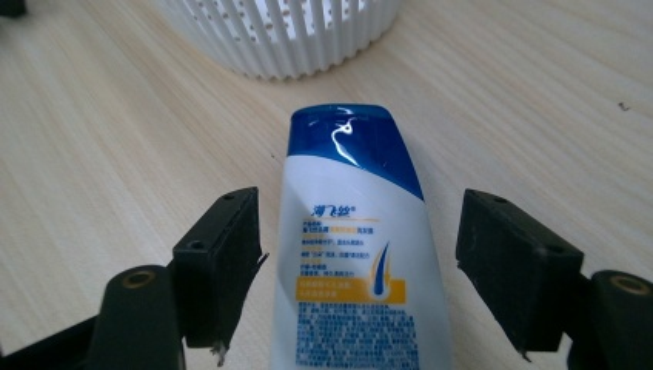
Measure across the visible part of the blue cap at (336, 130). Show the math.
True size ≈ 4.8 cm
Opposite edges: (292, 116), (409, 155)
Size in the image = √((409 - 292)² + (155 - 116)²) = 123 px
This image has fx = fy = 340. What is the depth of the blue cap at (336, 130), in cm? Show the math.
Distance = focal length · true size / size in the image = 340 · 4.8 / 123 = 13.3 cm
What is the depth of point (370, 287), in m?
0.10
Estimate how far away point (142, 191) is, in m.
0.16
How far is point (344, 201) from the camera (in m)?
0.11
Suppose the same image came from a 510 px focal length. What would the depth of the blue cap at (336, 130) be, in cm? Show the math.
Distance = focal length · true size / size in the image = 510 · 4.8 / 123 = 19.9 cm
